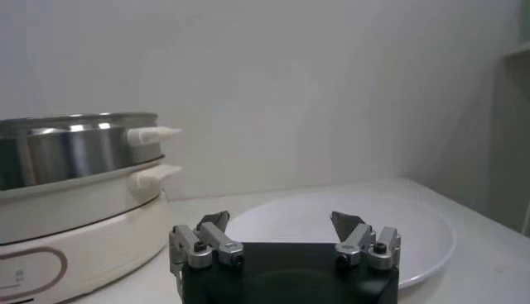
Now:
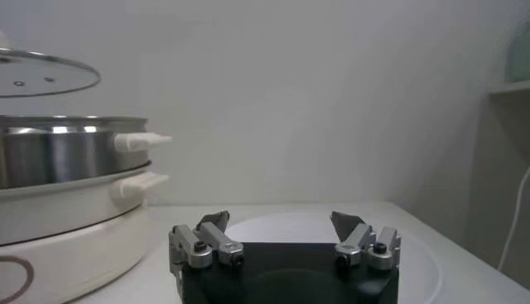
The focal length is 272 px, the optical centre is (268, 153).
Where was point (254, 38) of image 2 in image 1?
[254, 24]
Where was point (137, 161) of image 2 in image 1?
[150, 154]
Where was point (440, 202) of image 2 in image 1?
[457, 174]
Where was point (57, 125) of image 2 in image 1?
[74, 124]
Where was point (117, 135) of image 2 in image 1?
[129, 130]
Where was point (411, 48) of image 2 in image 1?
[415, 18]
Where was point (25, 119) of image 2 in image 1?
[44, 120]
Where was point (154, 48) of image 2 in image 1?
[157, 45]
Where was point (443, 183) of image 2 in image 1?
[458, 154]
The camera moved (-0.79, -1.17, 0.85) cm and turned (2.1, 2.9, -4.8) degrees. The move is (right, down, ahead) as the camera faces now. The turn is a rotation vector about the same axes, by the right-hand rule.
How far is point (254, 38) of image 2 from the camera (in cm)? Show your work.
In image 1: (254, 24)
Lens distortion: small
Corrected for the turn = (254, 24) rotated by (-2.1, -2.9, 4.8) degrees = (251, 34)
Shift in y = 34 − 38 = -4 px, too small to triangulate
Estimated depth ≈ 67.5 cm
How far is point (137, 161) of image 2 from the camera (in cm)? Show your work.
In image 1: (150, 154)
Lens distortion: small
Corrected for the turn = (150, 154) rotated by (-2.1, -2.9, 4.8) degrees = (133, 153)
Shift in y = 153 − 161 = -8 px, too small to triangulate
Estimated depth ≈ 39.2 cm
